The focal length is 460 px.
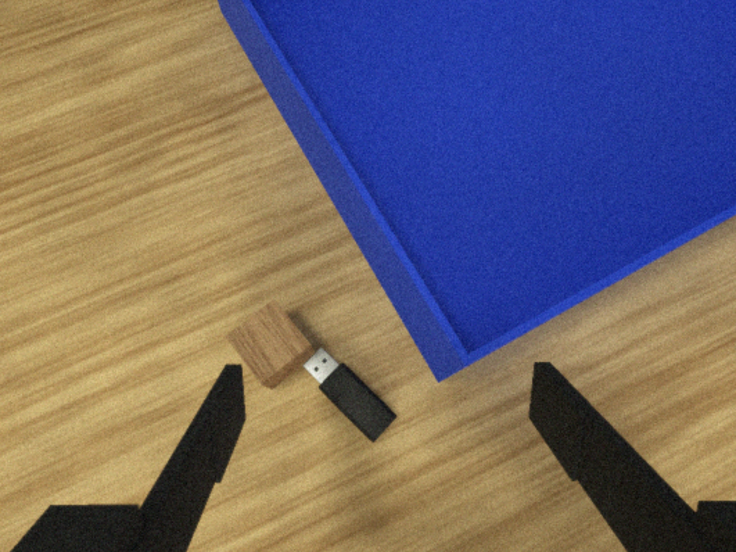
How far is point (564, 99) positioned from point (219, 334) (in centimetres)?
22.6

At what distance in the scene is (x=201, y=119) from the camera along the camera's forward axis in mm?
257

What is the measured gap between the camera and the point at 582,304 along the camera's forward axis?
22.7cm

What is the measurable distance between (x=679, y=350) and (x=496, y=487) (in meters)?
0.11

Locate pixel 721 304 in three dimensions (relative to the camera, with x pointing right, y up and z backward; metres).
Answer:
(0.169, -0.014, -0.228)

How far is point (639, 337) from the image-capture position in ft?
0.73

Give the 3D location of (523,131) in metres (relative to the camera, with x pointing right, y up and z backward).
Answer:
(0.084, 0.079, -0.254)

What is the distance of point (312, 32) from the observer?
10.82 inches

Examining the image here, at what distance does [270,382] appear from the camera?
0.641ft

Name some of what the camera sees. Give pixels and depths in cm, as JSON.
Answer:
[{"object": "USB stick", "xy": [349, 394], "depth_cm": 20.1}, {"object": "bin", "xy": [568, 101], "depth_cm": 26.1}, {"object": "block", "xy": [270, 346], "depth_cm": 19.1}]

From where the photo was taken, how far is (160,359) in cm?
21.4

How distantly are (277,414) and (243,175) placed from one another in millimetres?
127

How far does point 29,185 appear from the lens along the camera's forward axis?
0.795ft

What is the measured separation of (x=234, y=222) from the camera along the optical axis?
0.778 feet
